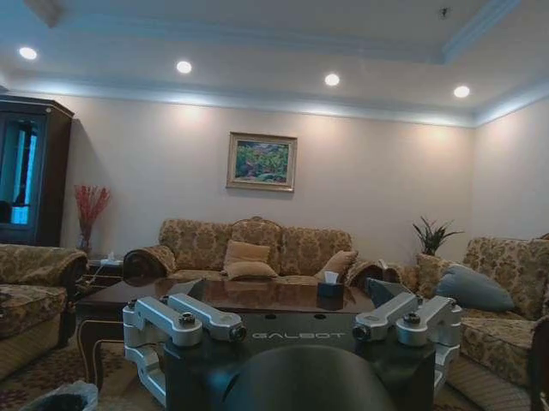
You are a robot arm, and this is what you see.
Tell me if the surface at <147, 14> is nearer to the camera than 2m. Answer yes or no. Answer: No
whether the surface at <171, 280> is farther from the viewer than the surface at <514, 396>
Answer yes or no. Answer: Yes
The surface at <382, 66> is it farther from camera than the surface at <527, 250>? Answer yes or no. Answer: Yes
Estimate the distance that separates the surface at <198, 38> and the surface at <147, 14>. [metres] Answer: 0.45
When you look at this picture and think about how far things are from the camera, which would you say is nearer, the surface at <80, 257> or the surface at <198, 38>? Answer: surface at <80, 257>
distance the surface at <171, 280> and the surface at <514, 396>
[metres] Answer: 2.02
